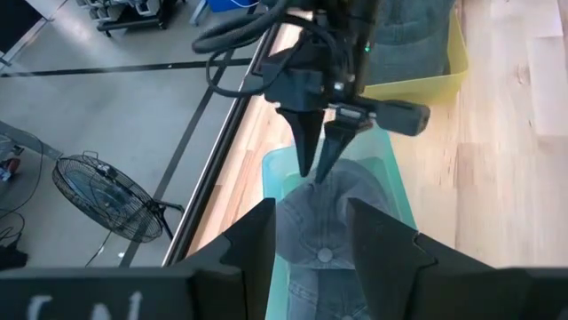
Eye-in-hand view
So how far away from us is the point at 98,139 in this picture in centimetres? Just the number. 228.5
So how far away from us is the point at 528,144 in this picture in centimetres? Just the number. 39.5
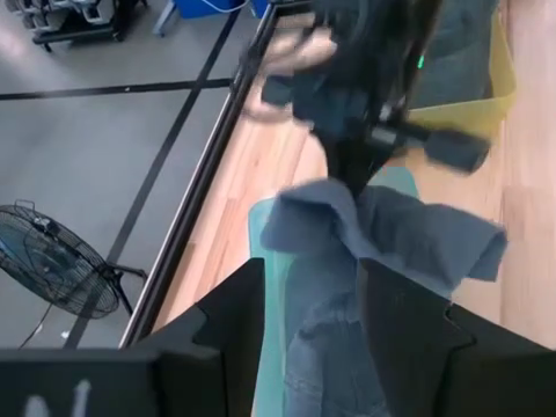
So how far away from us is the point at 290,169 in this picture in centimetres? Just the number. 54.5
So how far away from us is the point at 475,198 in this picture in centimetres? Just the number. 43.2
